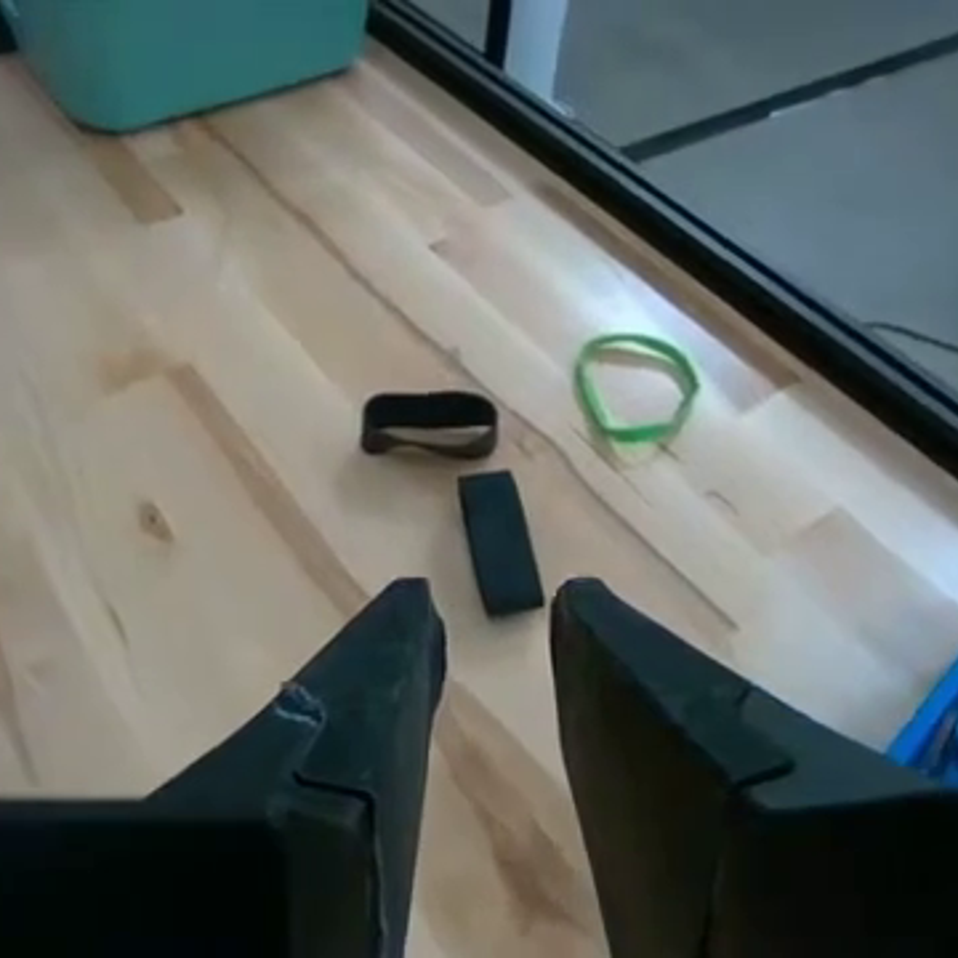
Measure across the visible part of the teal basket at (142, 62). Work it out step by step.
Real span ≈ 17.7 cm
Edge pixels: (30, 66), (349, 66)
Span in the image = 349 - 30 = 319 px
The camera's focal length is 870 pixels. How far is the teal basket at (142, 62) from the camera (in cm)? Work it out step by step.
Distance from the camera = focal length * real span / span in the image = 870 * 17.7 / 319 = 48.3 cm
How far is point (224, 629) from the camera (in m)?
0.292
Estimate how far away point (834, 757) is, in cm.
6.4
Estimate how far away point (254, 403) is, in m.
0.355
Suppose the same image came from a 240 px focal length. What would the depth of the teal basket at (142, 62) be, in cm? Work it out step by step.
Distance from the camera = focal length * real span / span in the image = 240 * 17.7 / 319 = 13.3 cm
